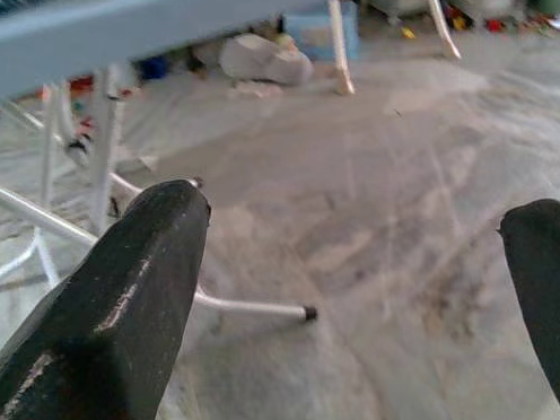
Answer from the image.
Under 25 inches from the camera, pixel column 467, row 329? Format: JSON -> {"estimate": false}
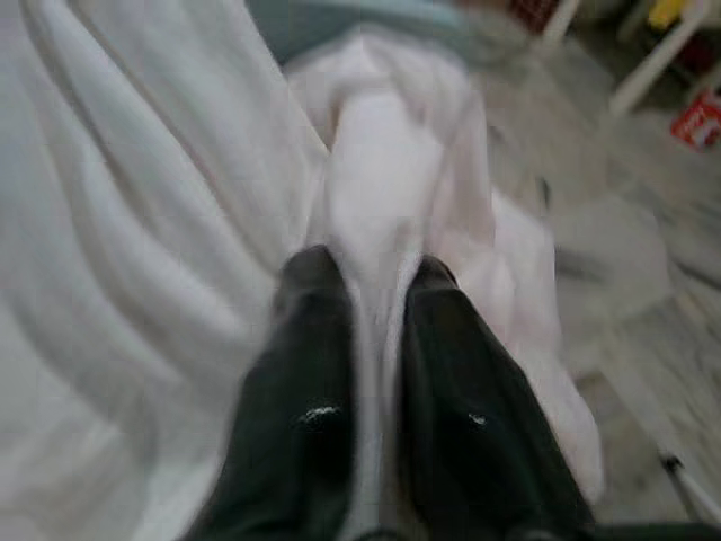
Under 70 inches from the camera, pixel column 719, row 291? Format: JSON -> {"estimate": true}
